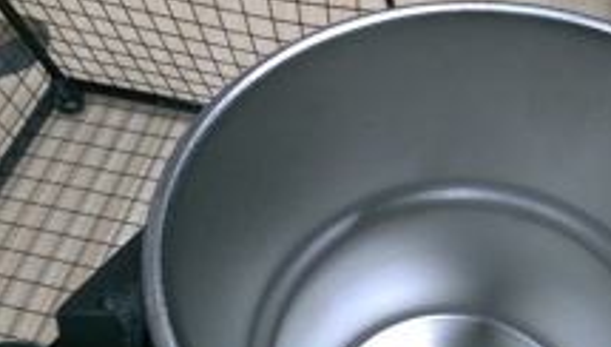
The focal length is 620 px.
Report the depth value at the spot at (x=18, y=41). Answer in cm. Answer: Depth: 40.9 cm.
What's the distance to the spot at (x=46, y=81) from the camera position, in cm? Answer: Roughly 39.4 cm from the viewpoint.
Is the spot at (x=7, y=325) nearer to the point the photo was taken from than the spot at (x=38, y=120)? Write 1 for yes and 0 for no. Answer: 1
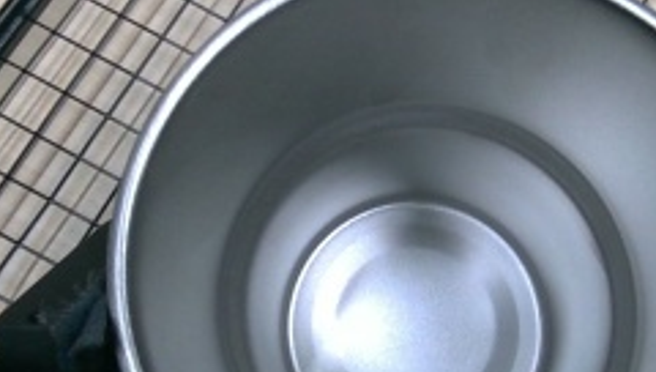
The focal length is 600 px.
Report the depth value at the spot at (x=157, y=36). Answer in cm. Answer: Depth: 17.5 cm.
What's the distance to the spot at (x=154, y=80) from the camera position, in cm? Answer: Roughly 17.2 cm from the viewpoint.
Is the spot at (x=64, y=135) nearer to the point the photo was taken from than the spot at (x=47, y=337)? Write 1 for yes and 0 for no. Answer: 0
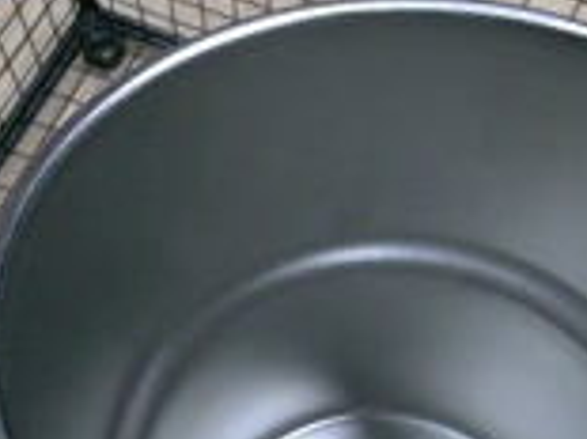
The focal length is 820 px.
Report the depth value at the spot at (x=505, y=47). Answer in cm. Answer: Depth: 8.3 cm.
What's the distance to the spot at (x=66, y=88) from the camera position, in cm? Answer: Roughly 30.3 cm from the viewpoint.
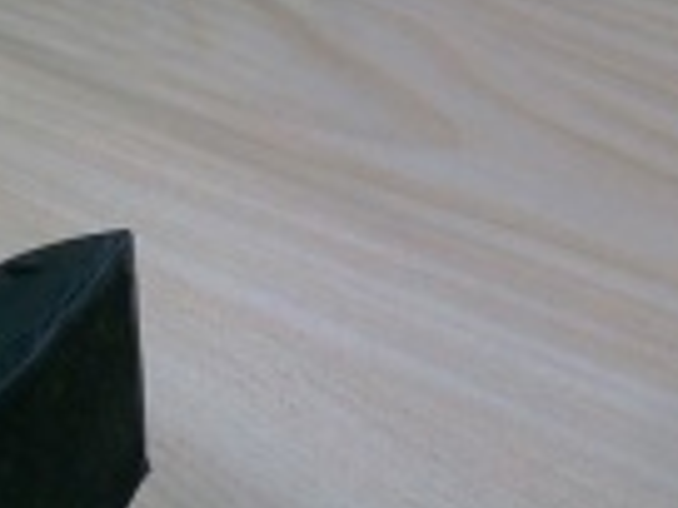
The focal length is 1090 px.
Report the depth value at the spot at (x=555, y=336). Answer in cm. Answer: Depth: 15.9 cm.
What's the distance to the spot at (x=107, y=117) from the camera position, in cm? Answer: Roughly 20.3 cm from the viewpoint.
